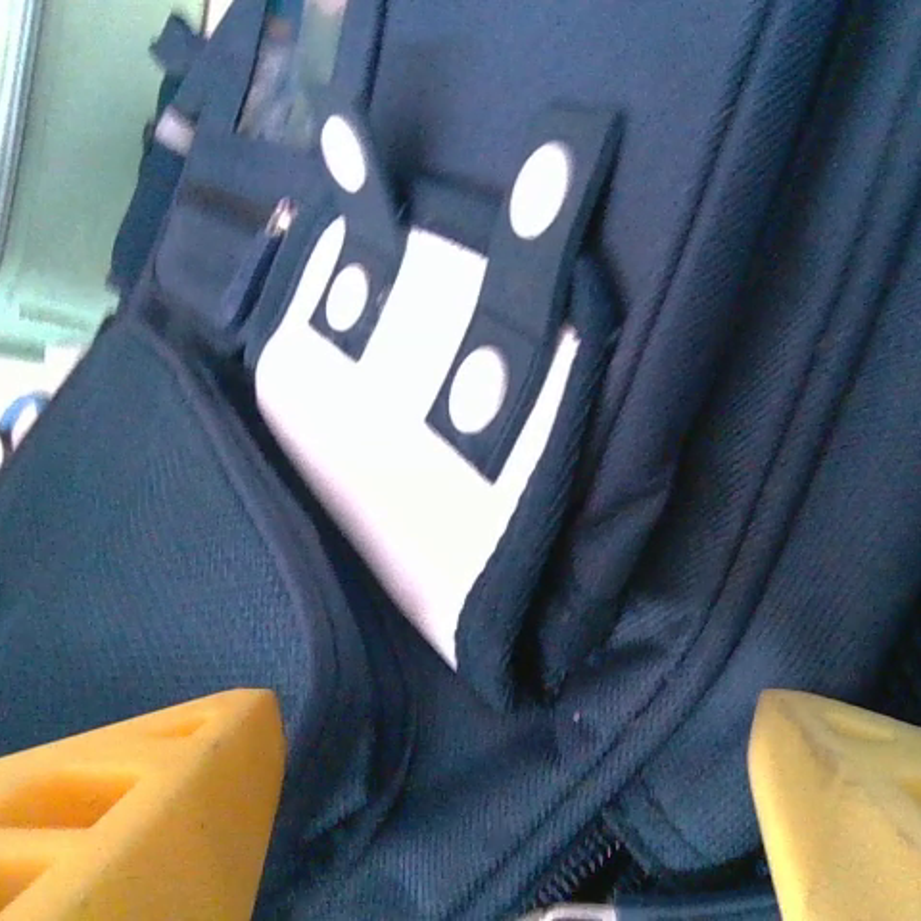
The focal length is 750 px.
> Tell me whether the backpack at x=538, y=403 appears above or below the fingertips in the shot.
above
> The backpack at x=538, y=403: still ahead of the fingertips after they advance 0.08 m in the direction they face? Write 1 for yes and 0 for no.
0
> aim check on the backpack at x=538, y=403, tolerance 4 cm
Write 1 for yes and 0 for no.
1
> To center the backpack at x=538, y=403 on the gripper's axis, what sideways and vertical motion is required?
0.003 m to the right, then 0.026 m up
